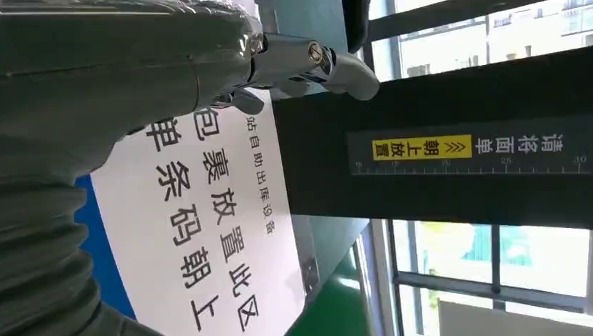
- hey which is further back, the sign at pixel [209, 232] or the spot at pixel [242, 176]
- I think the spot at pixel [242, 176].
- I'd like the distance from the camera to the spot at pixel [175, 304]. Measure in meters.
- Close to 0.230 m.
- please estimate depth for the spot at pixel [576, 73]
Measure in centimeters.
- The camera is 21.2 cm from the spot at pixel [576, 73].
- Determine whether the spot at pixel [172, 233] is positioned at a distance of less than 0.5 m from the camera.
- Yes
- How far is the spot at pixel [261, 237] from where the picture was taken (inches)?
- Roughly 13.1 in.
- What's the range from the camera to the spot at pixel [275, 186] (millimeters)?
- It's roughly 361 mm from the lens.
